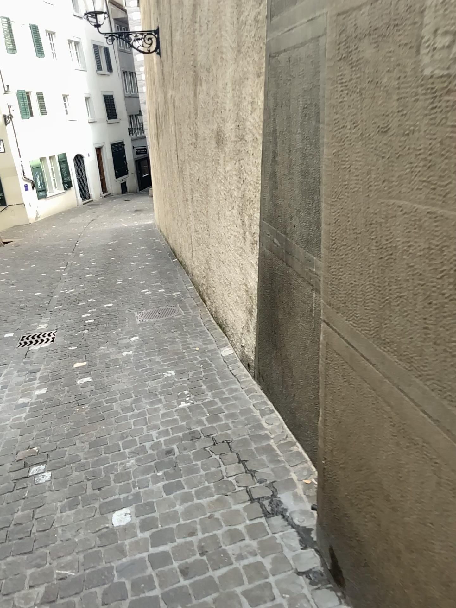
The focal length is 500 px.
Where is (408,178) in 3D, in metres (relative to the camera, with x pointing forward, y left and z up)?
(1.02, -0.37, 0.24)

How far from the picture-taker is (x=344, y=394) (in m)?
1.51

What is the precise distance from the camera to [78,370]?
418 cm

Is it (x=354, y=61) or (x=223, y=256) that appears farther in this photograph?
(x=223, y=256)

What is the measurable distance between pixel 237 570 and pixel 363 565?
0.56 meters

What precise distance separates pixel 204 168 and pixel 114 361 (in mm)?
1926

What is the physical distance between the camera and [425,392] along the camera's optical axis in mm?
1059

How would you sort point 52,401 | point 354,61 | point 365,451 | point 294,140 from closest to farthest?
point 354,61, point 365,451, point 294,140, point 52,401

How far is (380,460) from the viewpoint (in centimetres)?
133

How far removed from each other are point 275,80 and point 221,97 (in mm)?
1602

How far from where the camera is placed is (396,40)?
1.01 metres

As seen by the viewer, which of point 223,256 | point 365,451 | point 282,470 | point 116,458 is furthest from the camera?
point 223,256

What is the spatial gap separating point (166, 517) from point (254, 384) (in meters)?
1.34

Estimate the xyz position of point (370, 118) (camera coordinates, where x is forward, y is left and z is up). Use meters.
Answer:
(1.15, -0.33, 0.41)

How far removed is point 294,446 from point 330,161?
168 cm

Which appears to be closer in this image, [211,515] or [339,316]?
[339,316]

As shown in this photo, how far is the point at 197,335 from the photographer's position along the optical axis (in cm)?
471

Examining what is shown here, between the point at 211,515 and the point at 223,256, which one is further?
the point at 223,256

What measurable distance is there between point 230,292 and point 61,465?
68.9 inches

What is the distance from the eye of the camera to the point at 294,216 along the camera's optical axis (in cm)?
217

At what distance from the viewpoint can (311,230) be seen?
6.57 feet

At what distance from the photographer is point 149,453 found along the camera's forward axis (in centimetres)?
276

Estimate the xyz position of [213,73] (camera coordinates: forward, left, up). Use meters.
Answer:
(3.87, 0.10, 1.71)
